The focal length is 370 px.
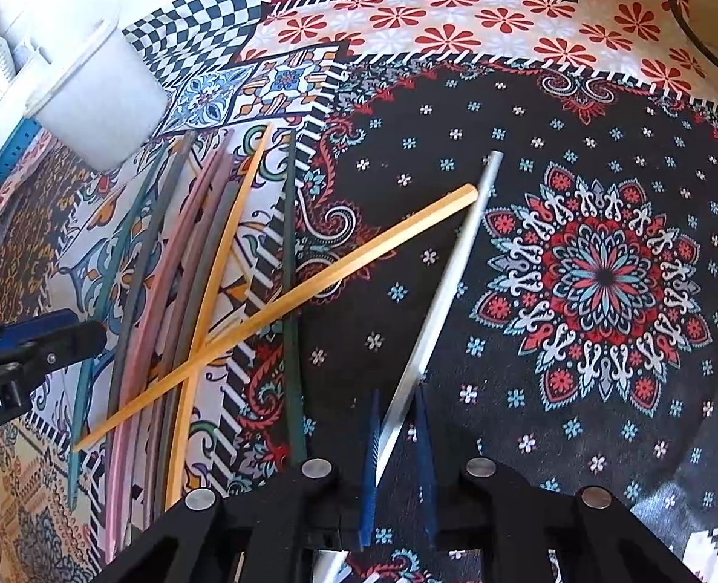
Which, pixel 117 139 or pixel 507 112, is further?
pixel 117 139

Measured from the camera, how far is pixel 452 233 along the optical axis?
5.60 inches

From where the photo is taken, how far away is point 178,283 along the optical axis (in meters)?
0.166

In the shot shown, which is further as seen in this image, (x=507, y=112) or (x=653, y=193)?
(x=507, y=112)

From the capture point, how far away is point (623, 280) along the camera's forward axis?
0.118m

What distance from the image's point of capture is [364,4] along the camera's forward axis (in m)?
0.226

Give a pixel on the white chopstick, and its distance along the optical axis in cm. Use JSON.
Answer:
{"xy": [451, 280], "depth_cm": 13.3}

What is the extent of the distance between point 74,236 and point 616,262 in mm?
324

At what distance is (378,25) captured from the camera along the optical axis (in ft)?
0.680

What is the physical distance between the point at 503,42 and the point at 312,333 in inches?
7.94

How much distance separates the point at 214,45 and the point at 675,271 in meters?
0.360

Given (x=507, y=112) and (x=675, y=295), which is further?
(x=507, y=112)

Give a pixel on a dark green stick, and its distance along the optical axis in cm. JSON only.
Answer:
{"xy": [289, 268], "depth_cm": 15.3}

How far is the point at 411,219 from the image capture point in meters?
0.136

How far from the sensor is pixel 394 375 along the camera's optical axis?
0.424 ft

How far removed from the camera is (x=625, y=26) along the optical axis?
168mm

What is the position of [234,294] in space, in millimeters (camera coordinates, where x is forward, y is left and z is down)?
(157, 54, 1)

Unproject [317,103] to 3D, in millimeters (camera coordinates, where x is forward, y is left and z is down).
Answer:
(187, 25, -103)

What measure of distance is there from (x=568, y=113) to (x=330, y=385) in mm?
169
